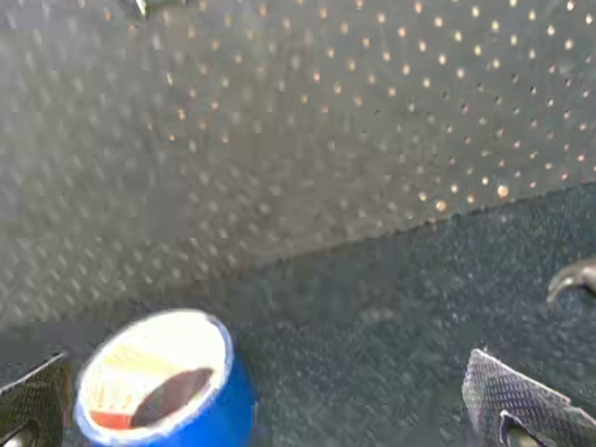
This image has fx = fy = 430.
Depth-wise, the spot at (80,333) exceeds the spot at (245,377) by 10.0 cm.
Depth-wise, the spot at (153,77) exceeds the spot at (526,344) by 4.8 cm.
Depth-wise, the spot at (331,150) exceeds the spot at (118,375) by 7.9 cm.
The spot at (1,361) sits 34.2 cm from the camera.
The 3D distance between the spot at (1,361) and the spot at (153,77) comes to 26.8 cm.
